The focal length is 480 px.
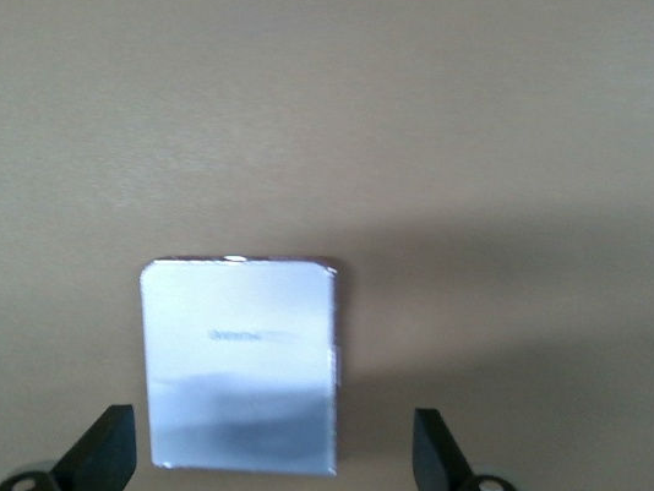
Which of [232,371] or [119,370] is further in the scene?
[119,370]

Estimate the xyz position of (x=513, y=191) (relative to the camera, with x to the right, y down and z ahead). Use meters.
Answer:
(0.072, -0.021, 0.186)

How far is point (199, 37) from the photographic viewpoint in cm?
18.5

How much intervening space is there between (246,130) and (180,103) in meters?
0.03

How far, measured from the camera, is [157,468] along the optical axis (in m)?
0.20

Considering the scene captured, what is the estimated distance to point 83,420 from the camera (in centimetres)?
20.0

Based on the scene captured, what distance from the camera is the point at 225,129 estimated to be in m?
0.19

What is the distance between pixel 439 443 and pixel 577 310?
3.87 inches

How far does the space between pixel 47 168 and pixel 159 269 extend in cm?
7.0

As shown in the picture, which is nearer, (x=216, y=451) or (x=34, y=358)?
(x=216, y=451)

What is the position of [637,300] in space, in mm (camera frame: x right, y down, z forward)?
(121, 22, 188)

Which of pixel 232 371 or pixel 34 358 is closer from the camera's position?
pixel 232 371

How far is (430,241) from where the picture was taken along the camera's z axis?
18.9 centimetres

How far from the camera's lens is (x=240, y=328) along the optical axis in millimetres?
176

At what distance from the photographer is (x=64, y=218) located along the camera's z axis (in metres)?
0.19

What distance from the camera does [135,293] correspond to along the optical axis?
0.20 m

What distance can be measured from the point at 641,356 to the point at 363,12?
0.17 m

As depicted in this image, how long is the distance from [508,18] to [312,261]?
118 millimetres

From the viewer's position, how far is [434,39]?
182 mm

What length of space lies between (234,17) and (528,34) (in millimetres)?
113

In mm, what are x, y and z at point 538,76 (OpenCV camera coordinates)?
(80, -64, 182)
